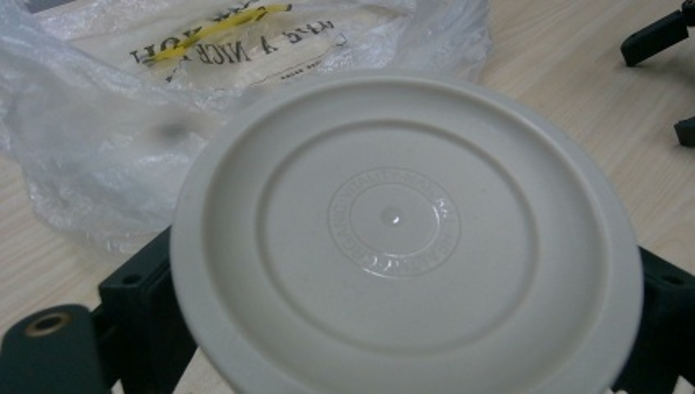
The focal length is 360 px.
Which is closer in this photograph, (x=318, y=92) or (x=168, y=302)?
(x=168, y=302)

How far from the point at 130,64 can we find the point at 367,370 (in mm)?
314

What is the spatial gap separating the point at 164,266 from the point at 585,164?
0.09 meters

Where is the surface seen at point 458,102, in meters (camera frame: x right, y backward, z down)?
(0.029, -0.090, -0.024)

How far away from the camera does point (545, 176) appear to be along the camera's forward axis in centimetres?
7.9

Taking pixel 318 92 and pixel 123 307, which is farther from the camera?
pixel 318 92

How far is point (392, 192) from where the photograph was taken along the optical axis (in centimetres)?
8.1

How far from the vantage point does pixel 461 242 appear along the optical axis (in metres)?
0.07

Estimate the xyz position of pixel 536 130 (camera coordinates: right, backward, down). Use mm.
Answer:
(45, -83, -15)

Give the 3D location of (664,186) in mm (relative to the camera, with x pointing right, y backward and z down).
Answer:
(200, -221, -6)

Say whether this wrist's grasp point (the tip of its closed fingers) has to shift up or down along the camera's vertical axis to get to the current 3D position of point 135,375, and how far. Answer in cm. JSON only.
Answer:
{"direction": "down", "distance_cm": 2.7}

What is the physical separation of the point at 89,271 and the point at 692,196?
0.35 meters

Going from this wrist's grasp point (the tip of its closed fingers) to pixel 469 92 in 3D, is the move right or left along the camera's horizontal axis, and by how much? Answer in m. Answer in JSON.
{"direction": "right", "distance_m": 0.020}

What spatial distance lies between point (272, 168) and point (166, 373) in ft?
0.15

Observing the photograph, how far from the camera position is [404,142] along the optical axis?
3.43 inches

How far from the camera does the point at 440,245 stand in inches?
2.94

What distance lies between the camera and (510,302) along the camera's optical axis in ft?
0.22

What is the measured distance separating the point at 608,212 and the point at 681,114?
0.921 feet

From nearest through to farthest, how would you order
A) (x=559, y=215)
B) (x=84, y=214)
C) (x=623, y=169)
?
(x=559, y=215), (x=84, y=214), (x=623, y=169)

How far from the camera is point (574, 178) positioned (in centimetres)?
7.6

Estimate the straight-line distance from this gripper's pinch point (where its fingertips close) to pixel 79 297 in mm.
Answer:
167

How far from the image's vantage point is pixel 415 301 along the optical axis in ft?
0.22

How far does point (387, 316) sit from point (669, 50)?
0.40m

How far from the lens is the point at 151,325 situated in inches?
2.47

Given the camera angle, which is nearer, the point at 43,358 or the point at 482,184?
the point at 43,358

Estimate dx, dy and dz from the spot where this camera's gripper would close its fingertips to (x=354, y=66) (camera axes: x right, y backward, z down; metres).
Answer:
(-0.003, -0.173, -0.111)

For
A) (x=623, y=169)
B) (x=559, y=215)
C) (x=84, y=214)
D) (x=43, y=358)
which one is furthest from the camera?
(x=623, y=169)
